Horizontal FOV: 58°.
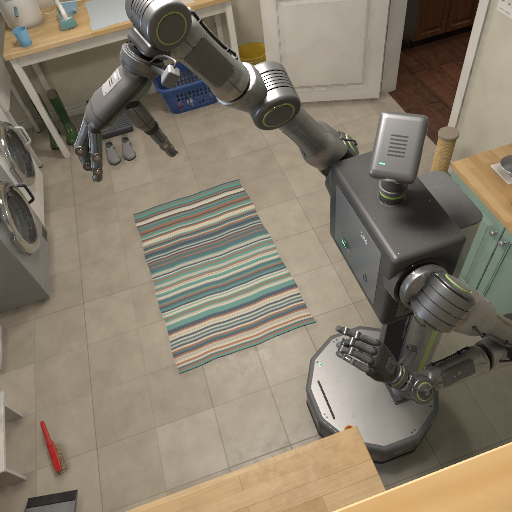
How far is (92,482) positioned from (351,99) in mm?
3245

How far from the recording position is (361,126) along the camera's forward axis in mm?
3583

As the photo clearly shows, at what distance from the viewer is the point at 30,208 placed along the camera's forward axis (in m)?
2.927

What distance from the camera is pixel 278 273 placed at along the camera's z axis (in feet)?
9.238

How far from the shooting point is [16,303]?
9.381 ft

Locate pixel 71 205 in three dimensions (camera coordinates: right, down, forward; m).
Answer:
(-1.367, -0.374, 3.424)

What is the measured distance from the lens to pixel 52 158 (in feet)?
12.465

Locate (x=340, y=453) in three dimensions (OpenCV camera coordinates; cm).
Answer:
(24.1, 56.3, 131.7)

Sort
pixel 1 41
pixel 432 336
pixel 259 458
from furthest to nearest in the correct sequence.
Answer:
pixel 1 41
pixel 259 458
pixel 432 336

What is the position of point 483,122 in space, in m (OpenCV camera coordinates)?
(1.321, -0.775, 2.683)

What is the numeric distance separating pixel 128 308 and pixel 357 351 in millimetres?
1949

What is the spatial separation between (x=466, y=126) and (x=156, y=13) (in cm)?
268.7

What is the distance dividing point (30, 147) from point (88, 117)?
330.3cm

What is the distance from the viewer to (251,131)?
3.707 meters

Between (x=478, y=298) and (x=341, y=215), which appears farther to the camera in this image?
(x=341, y=215)

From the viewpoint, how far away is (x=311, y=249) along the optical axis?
9.549 feet

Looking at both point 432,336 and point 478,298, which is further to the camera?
point 432,336

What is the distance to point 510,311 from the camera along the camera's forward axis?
2156mm

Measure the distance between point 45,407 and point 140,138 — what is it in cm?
224.3

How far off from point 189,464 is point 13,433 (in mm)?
968

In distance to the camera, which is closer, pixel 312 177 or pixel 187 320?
pixel 187 320

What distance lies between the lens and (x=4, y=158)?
9.763 ft

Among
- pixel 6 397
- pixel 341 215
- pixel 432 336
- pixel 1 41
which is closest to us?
pixel 341 215
